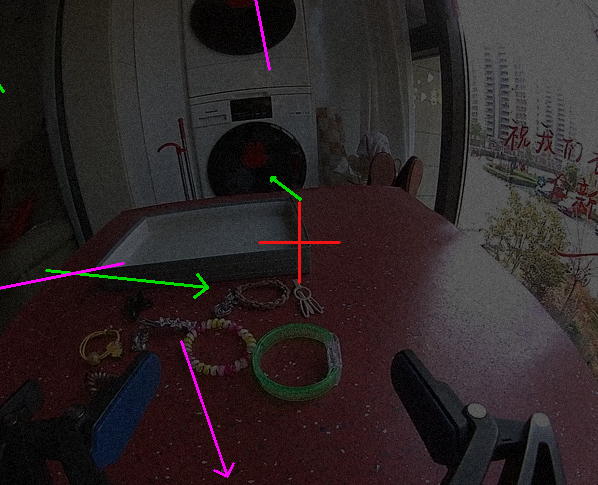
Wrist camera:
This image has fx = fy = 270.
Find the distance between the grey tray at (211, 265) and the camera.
Approx. 12.4in

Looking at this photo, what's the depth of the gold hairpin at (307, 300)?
Approx. 11.2in

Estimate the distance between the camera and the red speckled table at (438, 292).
Approx. 11.6in

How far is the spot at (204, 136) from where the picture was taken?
Approx. 48.1in

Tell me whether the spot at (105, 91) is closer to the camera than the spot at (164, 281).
No

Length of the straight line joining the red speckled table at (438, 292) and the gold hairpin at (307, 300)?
Approx. 6.3in

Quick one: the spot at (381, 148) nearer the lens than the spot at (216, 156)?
Yes

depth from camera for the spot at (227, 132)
Approx. 48.5in

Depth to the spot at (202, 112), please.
Approx. 45.9in

